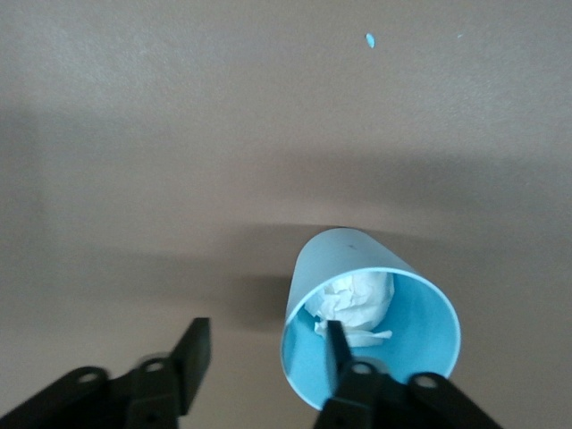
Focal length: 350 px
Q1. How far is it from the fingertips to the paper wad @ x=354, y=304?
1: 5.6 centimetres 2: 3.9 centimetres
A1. 1

